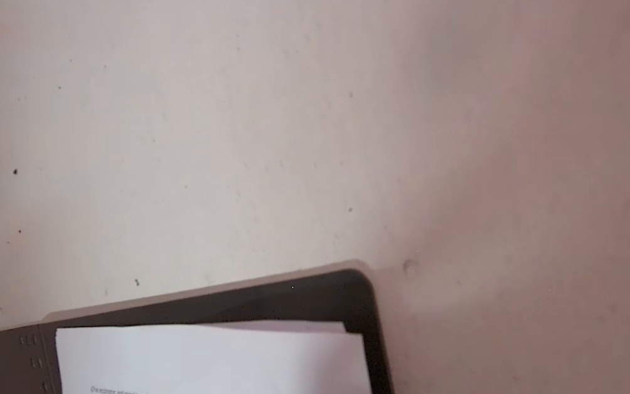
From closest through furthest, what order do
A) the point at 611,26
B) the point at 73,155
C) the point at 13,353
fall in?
the point at 611,26
the point at 73,155
the point at 13,353

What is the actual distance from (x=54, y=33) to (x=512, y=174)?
0.715ft

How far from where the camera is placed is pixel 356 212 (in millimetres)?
103

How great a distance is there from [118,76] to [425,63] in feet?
0.432

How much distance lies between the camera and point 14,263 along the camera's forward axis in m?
0.290

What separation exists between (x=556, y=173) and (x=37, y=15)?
24.5 centimetres

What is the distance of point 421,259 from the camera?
92 millimetres

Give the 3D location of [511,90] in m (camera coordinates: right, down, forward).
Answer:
(0.036, -0.018, 0.079)

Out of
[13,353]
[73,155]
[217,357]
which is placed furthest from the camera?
[13,353]

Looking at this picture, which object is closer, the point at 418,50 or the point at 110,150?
the point at 418,50

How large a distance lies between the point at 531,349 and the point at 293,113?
0.077 m

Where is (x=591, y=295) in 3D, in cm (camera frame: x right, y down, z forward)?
(4.8, 1.6, 7.1)

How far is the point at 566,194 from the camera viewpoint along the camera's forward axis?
7.3 cm

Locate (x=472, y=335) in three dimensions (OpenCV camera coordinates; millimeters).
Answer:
(33, 28, 85)

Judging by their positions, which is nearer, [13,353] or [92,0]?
[92,0]

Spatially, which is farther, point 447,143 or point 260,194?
point 260,194

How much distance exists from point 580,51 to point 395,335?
0.064 meters

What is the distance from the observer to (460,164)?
86 mm

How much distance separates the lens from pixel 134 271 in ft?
0.586

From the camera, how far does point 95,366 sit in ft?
0.688

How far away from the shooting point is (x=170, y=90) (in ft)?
0.497

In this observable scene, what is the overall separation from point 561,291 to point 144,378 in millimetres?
166

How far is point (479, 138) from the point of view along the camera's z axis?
83mm
